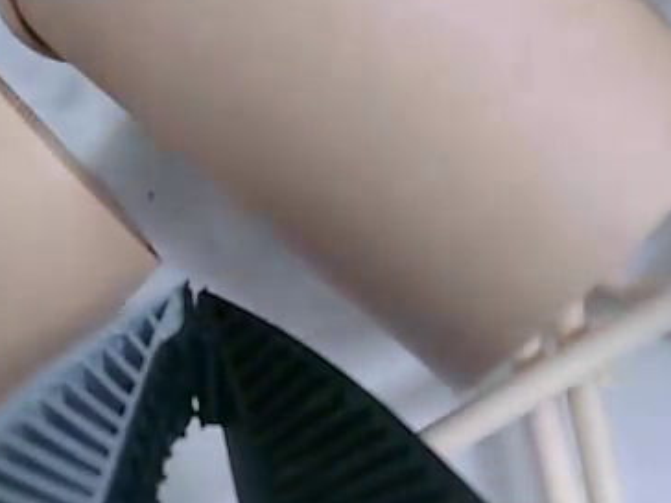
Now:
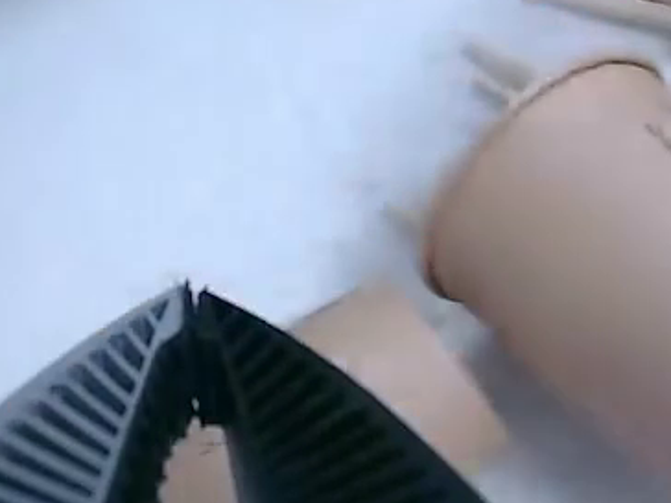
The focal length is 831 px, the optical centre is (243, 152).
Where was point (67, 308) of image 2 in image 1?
out of view
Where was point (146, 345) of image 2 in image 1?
on the gripper
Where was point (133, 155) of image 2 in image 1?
out of view
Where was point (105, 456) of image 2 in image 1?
on the gripper
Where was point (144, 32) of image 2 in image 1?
out of view
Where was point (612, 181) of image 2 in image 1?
out of view
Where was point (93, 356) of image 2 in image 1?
on the gripper
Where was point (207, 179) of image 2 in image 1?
out of view
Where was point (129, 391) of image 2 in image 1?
on the gripper
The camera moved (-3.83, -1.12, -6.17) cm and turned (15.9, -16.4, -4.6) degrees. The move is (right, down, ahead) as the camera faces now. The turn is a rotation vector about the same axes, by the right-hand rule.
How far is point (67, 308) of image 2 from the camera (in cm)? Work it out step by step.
In image 1: out of view, so can't triangulate
Estimated depth ~ 29.3 cm
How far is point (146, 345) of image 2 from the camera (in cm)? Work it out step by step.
In image 1: it moves with the camera, so can't triangulate
Estimated depth ~ 11.3 cm
